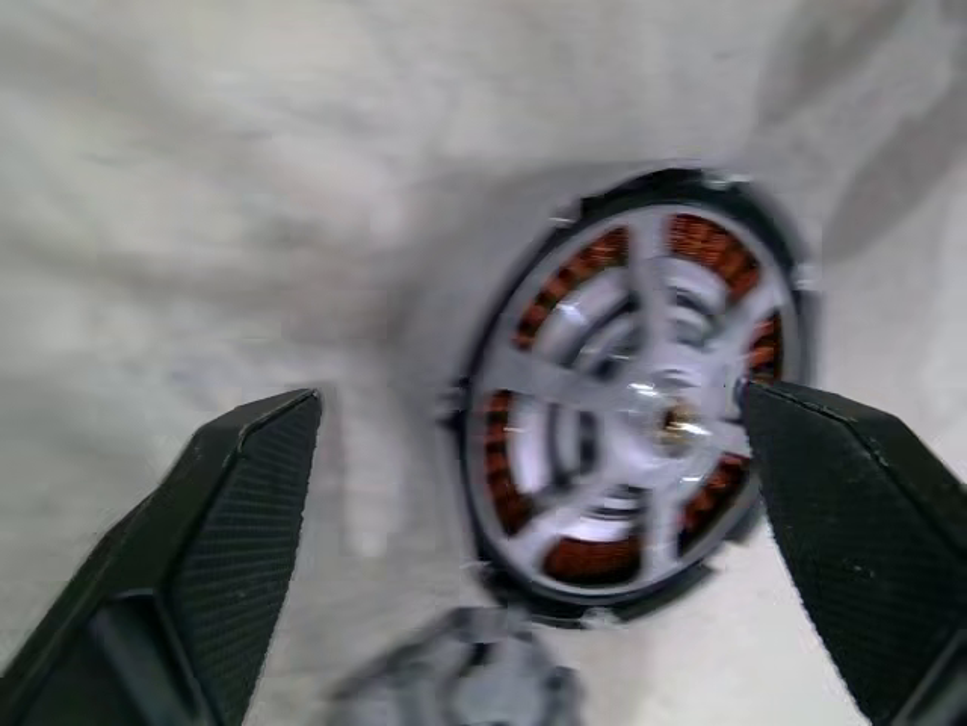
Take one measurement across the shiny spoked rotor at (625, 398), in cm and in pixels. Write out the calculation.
Actual size ≈ 8.3 cm
Opposite edges: (562, 597), (689, 204)
Size in the image = √((689 − 562)² + (597 − 204)²) = 413 px
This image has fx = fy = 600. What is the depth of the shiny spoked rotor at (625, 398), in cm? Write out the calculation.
Depth = focal length × actual size ÷ size in the image = 600 × 8.3 ÷ 413 = 12.1 cm
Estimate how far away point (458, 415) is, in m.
0.111
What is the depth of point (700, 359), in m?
0.122
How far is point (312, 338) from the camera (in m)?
0.113
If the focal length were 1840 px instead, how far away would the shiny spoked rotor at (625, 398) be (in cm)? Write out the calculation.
Depth = focal length × actual size ÷ size in the image = 1840 × 8.3 ÷ 413 = 37.0 cm
